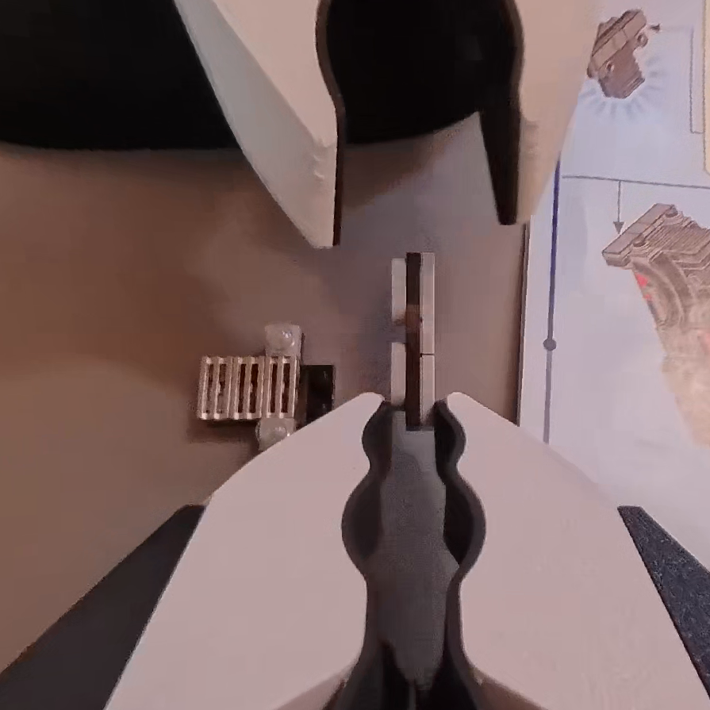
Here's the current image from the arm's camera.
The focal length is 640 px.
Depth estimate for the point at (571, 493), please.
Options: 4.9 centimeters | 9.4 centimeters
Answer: 9.4 centimeters
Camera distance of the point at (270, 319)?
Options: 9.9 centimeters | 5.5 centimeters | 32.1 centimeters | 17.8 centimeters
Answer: 17.8 centimeters
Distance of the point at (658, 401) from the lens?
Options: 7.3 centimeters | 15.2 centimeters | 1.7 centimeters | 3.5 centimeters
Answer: 15.2 centimeters
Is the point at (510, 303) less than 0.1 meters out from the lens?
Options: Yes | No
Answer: No
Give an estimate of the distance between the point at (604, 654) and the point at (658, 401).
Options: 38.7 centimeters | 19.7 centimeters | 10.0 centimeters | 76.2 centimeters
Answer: 10.0 centimeters
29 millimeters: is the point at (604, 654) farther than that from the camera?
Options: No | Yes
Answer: Yes
